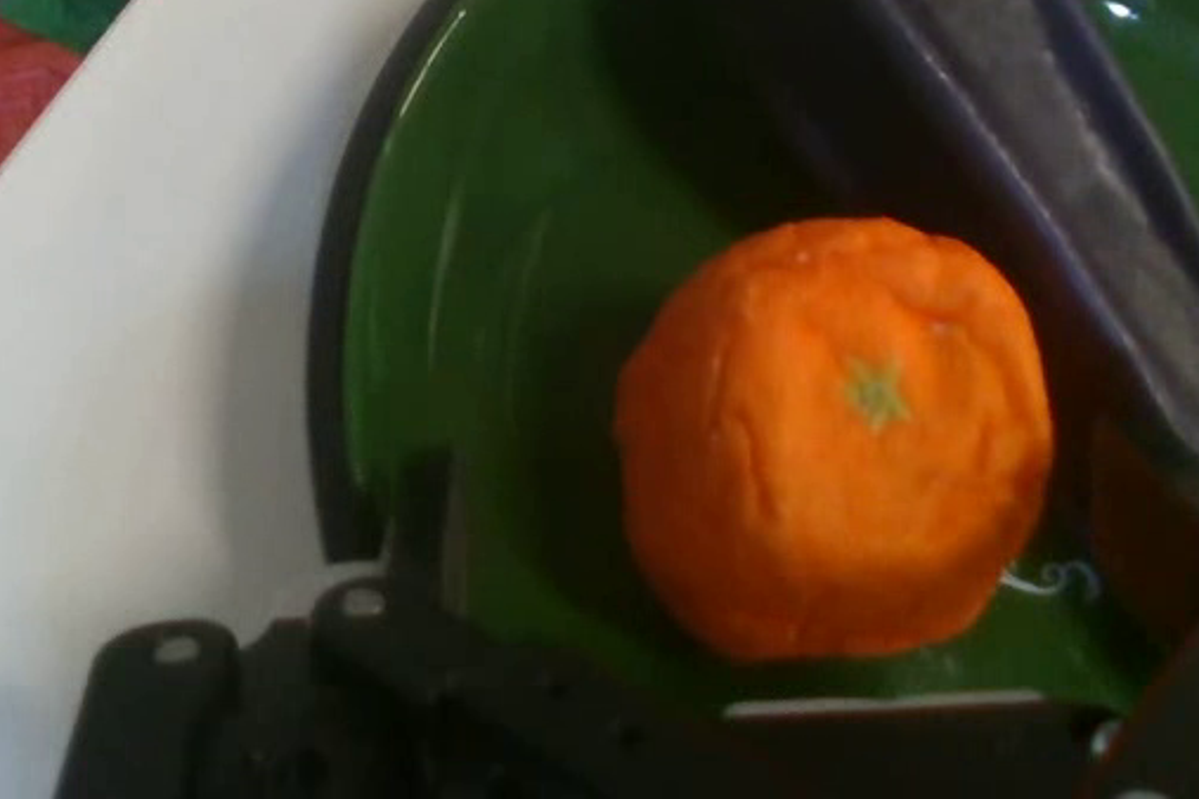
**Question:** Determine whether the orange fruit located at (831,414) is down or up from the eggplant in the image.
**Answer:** down

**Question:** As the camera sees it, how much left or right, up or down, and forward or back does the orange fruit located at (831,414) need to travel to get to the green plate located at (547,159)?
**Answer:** left: 1.4 in; up: 1.4 in; forward: 2.2 in

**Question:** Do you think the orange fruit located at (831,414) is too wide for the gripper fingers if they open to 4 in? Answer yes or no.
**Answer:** no

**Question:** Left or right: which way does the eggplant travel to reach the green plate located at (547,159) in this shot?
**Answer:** left

